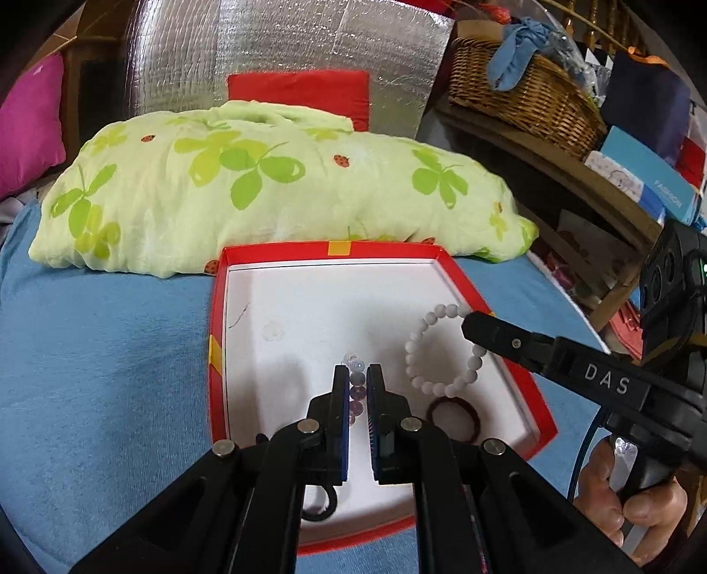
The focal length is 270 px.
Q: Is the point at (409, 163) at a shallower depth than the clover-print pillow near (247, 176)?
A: No.
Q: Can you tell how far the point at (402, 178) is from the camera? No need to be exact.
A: 11 inches.
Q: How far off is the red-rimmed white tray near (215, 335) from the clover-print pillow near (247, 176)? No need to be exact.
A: 6 inches.
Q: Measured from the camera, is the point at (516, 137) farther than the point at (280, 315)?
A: Yes.
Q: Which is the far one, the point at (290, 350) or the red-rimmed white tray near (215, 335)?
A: The point at (290, 350).
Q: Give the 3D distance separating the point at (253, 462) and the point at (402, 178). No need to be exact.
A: 12 inches.
